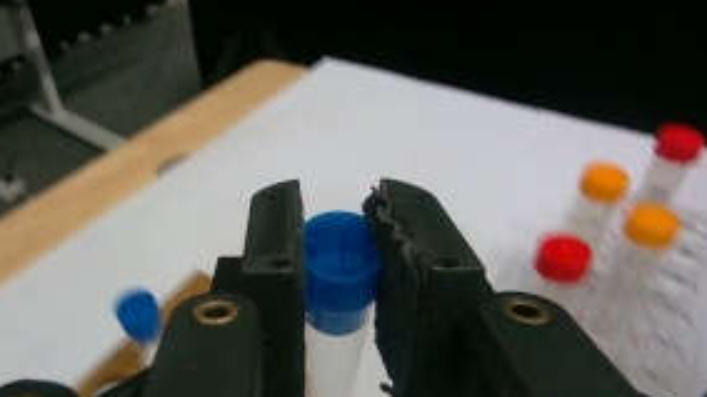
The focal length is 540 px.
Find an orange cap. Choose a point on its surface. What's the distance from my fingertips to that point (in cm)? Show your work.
Where the fingertips would meet: at (333, 246), depth: about 11.4 cm
Orange cap: at (653, 223), depth: about 23.7 cm
Ahead = object depth - fingertip depth = 23.7 - 11.4 = 12.3 cm
Right of the fingertips: about 15.2 cm
Down from the fingertips: about -0.2 cm
Distance = sqrt(ahead^2 + right^2 + down^2) = sqrt(12.3^2 + 15.2^2 + (-0.2)^2) = 19.6 cm
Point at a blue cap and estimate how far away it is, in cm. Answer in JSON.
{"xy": [343, 265], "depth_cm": 8.9}
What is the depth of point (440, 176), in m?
0.474
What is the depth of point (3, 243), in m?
0.456
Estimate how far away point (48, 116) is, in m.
1.777
